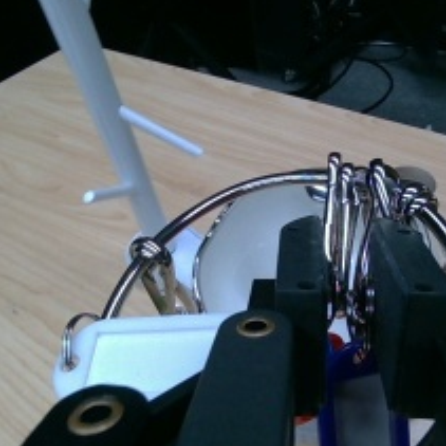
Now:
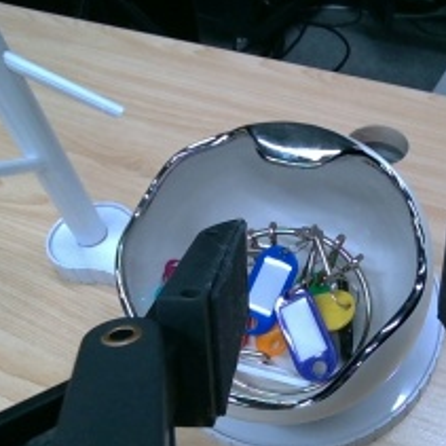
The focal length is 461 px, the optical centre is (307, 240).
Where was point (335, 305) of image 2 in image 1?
hidden
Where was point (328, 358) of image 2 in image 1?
hidden
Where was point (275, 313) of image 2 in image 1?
hidden
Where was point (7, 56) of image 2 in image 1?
[122, 109]
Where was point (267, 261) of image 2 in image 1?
hidden
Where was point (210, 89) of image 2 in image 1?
[264, 128]
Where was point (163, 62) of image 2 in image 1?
[225, 102]
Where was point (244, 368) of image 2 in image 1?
hidden
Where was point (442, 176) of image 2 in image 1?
out of view
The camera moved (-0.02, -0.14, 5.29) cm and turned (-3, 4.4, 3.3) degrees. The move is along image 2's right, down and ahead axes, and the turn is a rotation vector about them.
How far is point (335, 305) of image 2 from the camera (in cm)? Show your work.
Same point in image 1: hidden, so can't triangulate
Estimated depth ~ 22.6 cm
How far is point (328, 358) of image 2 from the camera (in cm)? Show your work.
Same point in image 1: hidden, so can't triangulate
Estimated depth ~ 21.5 cm
